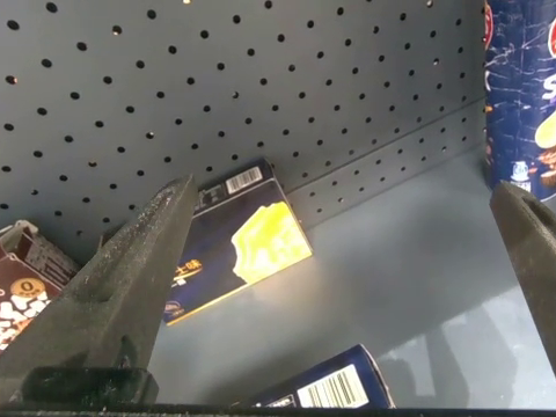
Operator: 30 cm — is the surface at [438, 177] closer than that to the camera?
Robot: Nope
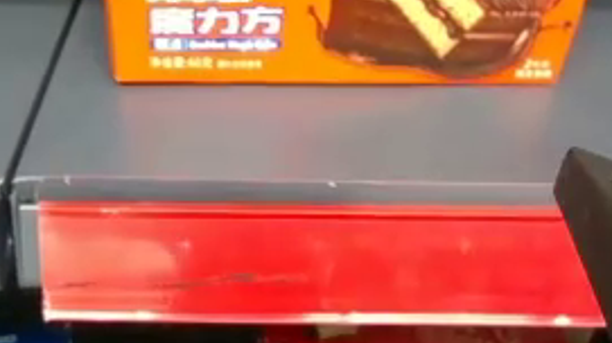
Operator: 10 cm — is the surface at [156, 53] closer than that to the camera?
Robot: Nope
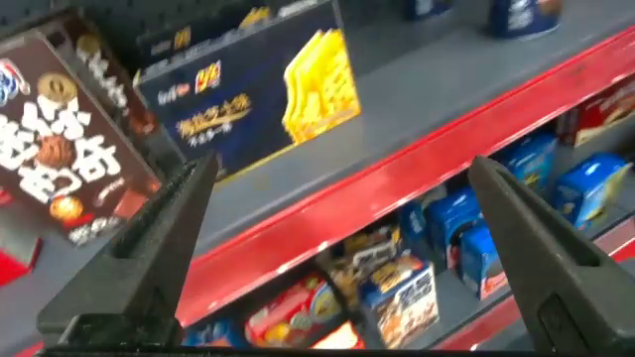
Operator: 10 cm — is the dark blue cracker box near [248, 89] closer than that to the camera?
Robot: Nope
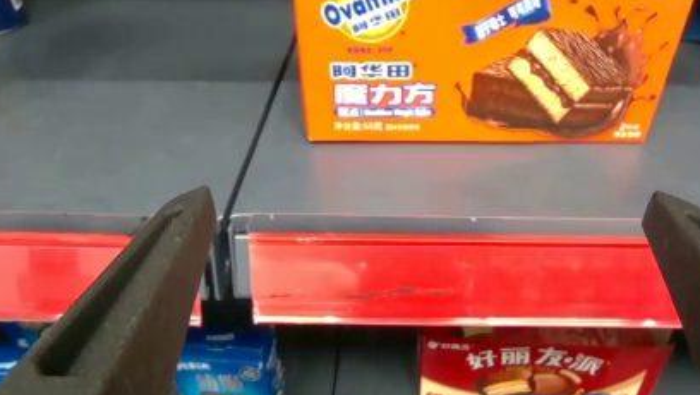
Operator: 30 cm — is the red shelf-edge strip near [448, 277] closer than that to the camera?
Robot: Yep
